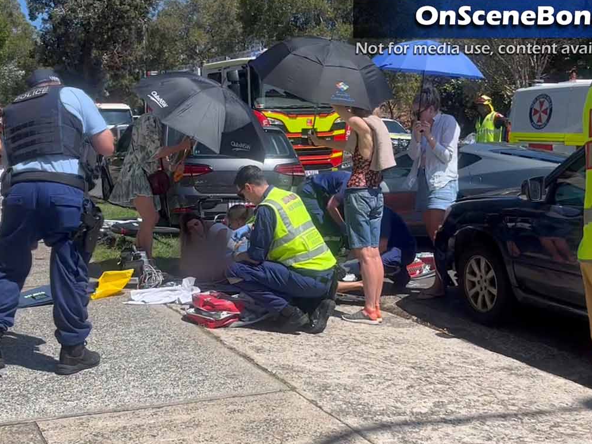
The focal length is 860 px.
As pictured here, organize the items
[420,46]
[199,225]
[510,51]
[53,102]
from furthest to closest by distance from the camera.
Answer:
[510,51] > [420,46] > [199,225] > [53,102]

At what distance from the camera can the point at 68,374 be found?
4.89 m

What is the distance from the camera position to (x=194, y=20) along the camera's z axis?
46.5 metres

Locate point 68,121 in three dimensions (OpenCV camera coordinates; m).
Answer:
(-1.27, -0.56, 4.77)

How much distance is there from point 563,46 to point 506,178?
1236cm

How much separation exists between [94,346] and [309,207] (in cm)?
345

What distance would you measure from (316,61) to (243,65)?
1298 cm

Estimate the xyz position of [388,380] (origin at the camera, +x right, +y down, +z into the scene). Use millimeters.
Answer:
(543, 931, 5052)

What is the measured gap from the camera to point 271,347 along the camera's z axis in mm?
5669

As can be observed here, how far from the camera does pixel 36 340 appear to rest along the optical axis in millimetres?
5598

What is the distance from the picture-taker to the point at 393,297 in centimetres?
763

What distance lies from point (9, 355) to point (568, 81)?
1339cm

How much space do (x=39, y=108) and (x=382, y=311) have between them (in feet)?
11.5

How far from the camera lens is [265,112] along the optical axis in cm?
1783

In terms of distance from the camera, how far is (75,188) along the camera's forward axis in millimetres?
4739

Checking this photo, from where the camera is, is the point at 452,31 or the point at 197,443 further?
the point at 452,31

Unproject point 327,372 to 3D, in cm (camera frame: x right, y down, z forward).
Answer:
(19, 90, 516)

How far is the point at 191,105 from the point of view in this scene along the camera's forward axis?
7.22 m

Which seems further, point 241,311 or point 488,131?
point 488,131

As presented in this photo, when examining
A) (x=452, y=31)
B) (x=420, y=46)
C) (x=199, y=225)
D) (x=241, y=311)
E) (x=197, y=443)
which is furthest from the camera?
(x=452, y=31)

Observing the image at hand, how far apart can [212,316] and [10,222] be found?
5.98 ft

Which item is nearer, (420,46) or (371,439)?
(371,439)

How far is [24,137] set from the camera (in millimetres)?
4692
